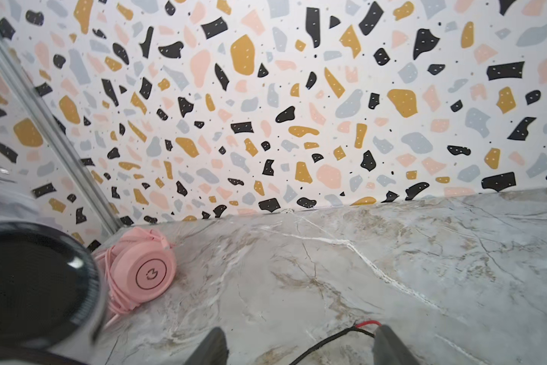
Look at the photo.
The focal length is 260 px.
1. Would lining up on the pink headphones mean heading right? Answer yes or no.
no
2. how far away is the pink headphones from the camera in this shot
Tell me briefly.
About 16.9 inches.
